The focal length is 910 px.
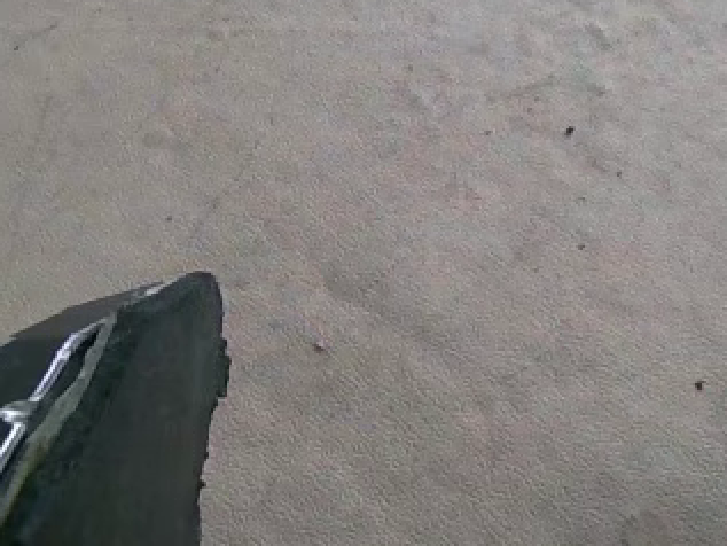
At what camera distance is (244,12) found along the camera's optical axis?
15.5 cm

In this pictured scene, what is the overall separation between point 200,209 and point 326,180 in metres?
0.02

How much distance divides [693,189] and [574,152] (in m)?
0.02

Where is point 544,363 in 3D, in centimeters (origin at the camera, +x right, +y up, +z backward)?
(2.4, -1.2, -11.8)

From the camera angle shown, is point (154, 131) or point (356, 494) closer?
point (356, 494)

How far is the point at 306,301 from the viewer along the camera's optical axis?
12.4cm

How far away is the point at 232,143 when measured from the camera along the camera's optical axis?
0.14 metres

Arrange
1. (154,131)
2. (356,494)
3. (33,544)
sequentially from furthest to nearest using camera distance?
1. (154,131)
2. (356,494)
3. (33,544)

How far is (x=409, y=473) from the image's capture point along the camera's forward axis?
4.38 inches

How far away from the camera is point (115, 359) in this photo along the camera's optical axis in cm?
7.6

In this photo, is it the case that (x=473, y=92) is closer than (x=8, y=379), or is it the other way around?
(x=8, y=379)

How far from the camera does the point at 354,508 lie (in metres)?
0.11

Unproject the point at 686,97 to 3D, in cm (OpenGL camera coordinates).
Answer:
(5.3, 2.9, -14.4)

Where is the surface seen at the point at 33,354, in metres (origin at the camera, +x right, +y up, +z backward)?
(-0.027, -0.007, -0.077)

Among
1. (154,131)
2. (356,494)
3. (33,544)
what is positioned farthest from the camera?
(154,131)

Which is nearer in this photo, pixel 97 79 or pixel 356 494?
pixel 356 494

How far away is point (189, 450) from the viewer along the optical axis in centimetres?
9.0

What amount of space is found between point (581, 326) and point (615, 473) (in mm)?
20

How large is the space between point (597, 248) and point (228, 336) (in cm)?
5.3

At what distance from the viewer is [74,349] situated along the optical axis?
77mm

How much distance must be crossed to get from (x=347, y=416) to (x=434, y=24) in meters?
0.07

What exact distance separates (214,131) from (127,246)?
23 mm

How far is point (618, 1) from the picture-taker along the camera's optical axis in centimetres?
15.6
